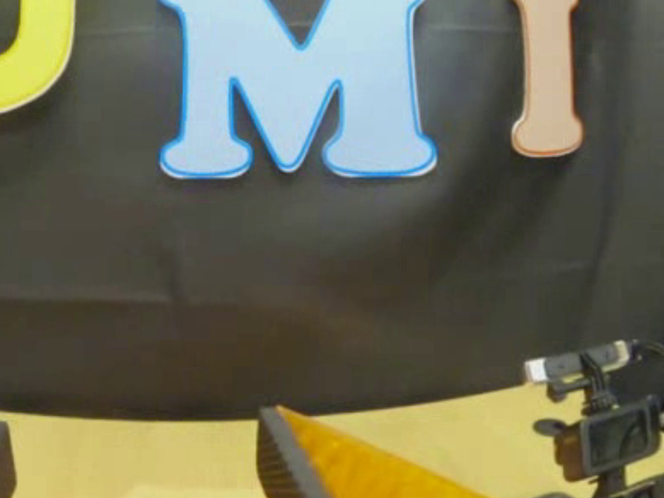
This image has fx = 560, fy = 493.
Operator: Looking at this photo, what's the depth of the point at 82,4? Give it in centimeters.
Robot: 60.3 centimeters or so.
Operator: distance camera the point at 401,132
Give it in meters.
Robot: Depth: 0.752 meters.
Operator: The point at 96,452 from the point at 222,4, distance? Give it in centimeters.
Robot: approx 68.7 centimeters
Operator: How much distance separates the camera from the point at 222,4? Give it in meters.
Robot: Its depth is about 0.649 meters.
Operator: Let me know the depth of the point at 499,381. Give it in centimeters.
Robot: Looks like 90.0 centimeters.
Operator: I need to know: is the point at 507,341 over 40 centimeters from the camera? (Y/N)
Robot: Y.
